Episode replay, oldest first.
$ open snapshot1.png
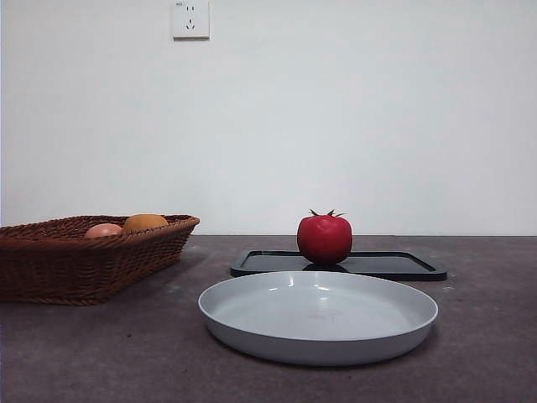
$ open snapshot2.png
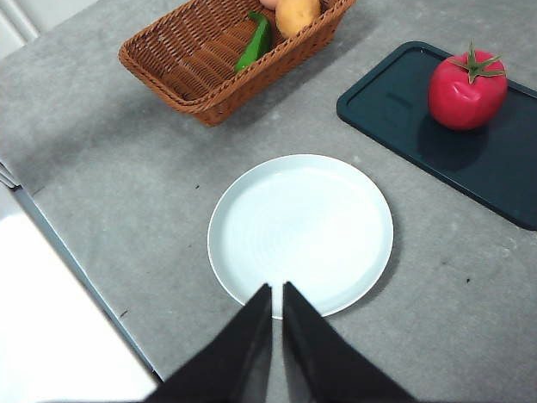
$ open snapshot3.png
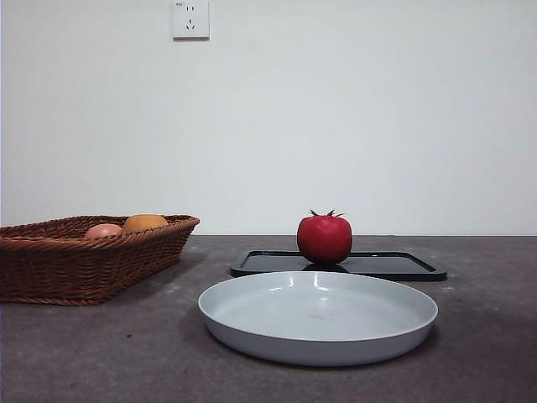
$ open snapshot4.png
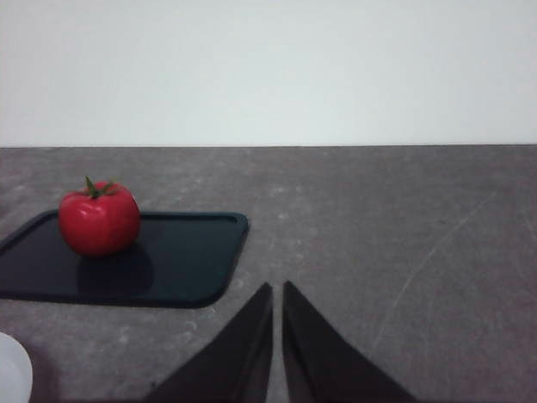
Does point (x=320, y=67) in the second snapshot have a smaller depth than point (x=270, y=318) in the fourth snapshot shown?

no

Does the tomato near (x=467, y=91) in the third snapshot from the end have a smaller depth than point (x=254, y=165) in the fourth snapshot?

yes

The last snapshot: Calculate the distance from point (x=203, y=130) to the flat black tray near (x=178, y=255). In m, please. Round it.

0.38

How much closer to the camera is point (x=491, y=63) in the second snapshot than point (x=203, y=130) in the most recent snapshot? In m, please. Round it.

0.34

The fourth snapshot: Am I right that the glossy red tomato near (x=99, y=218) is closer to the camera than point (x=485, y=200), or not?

yes

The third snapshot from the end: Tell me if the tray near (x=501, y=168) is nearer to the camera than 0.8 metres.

yes

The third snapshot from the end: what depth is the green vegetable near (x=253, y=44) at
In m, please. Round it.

0.51

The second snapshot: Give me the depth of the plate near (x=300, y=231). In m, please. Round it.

0.40

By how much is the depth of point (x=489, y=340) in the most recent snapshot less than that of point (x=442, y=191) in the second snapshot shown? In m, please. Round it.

0.11

